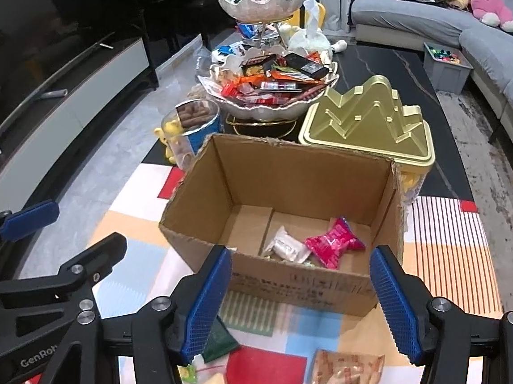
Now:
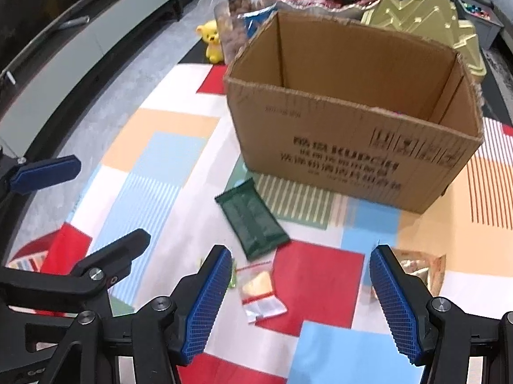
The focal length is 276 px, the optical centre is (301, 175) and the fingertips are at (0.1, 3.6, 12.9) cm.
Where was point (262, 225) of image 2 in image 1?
[215, 335]
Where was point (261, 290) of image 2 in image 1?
out of view
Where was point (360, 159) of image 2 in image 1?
[288, 288]
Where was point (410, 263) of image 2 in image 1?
[344, 369]
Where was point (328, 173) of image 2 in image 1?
[266, 292]
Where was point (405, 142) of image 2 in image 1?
[320, 281]
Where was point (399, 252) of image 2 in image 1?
[338, 357]
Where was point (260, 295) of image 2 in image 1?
out of view
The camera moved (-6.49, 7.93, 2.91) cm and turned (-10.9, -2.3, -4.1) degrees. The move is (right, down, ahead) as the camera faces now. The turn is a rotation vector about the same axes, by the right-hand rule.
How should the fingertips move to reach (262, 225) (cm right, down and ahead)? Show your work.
Same point in image 1: (215, 335)
Lens distortion: too large to triangulate
Depth ~ 30.6 cm
Right of the camera ~ -4.4 cm
Down from the camera ~ 5.7 cm
From the fingertips = (right, down, depth) - fingertips = (-4.4, 5.7, 30.6) - (0.1, 3.6, 12.9) = (-4.5, 2.1, 17.7) cm
Is that point where the fingertips would close? no
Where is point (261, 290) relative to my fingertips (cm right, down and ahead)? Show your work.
Same point in image 1: out of view, so can't triangulate
Depth ~ 26.3 cm
Right of the camera ~ -4.1 cm
Down from the camera ~ 11.8 cm
From the fingertips = (right, down, depth) - fingertips = (-4.1, 11.8, 26.3) - (0.1, 3.6, 12.9) = (-4.2, 8.2, 13.4) cm
Is that point where the fingertips would close? no
